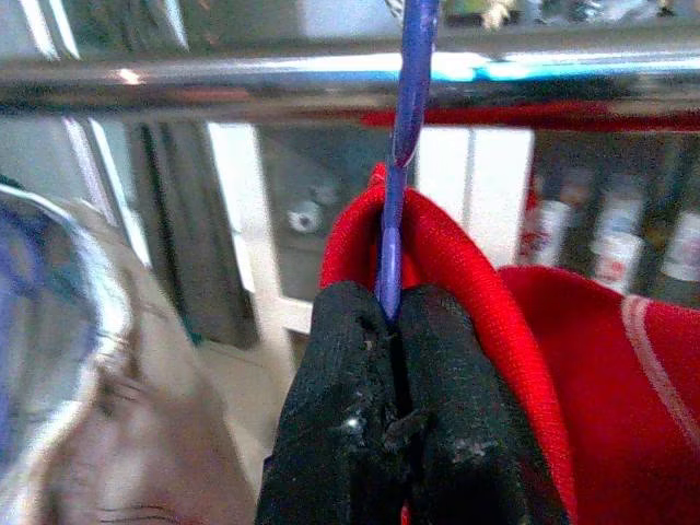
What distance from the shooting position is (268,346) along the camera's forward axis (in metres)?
0.856

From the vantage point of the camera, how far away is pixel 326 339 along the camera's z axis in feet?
0.226

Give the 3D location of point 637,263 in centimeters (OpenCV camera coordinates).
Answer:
(37.1, 0.8, 56.8)

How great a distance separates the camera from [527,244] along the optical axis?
582 millimetres

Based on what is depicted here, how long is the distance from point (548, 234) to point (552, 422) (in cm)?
56.5

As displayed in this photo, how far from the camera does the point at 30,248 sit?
20.9 centimetres

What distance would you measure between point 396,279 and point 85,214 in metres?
0.210

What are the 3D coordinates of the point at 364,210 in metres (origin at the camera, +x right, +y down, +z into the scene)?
(0.004, -0.011, 0.106)

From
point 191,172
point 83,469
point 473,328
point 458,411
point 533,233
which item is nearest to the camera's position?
point 458,411

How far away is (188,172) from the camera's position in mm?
1064

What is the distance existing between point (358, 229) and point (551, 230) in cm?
54.7

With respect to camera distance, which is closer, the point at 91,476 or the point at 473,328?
the point at 473,328

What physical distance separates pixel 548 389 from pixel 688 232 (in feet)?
2.015

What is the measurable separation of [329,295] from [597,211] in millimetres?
617

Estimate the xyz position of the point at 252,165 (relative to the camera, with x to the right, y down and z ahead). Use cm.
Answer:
(-14.5, -13.6, 66.1)

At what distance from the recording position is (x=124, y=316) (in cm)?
20.3

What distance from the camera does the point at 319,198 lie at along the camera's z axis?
79.7 cm

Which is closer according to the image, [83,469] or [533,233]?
[83,469]

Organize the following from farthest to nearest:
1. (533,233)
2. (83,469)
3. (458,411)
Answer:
(533,233)
(83,469)
(458,411)

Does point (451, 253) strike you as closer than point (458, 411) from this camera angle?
No

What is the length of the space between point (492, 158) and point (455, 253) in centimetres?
43.3

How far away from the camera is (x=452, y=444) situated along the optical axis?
56 millimetres

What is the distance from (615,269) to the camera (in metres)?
0.545
